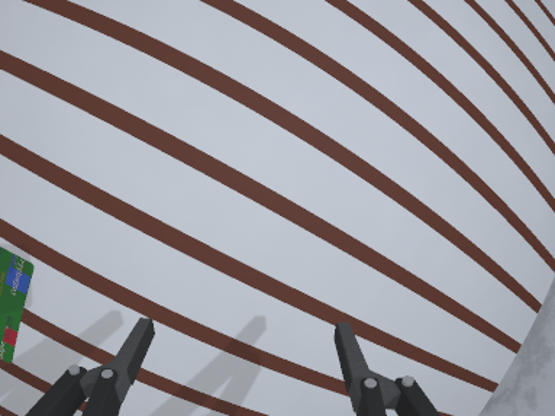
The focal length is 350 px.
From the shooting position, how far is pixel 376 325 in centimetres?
25.6

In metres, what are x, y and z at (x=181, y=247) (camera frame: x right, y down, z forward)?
(-0.060, 0.024, 0.216)

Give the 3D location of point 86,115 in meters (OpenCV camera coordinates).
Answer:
(-0.118, -0.060, 0.194)

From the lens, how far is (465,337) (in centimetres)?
28.3

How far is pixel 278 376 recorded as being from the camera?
24.0 cm

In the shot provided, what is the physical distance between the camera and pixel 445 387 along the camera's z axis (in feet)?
0.933

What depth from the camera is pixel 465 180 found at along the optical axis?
26.4 cm

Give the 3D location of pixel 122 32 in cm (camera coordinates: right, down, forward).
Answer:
(-9.7, -11.5, 19.4)

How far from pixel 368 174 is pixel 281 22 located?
0.395ft

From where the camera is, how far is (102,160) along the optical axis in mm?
199

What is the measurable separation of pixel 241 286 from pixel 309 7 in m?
0.198

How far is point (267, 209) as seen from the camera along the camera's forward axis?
22.7 centimetres

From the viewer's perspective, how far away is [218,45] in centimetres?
21.0

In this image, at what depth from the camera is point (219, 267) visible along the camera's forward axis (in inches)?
8.78
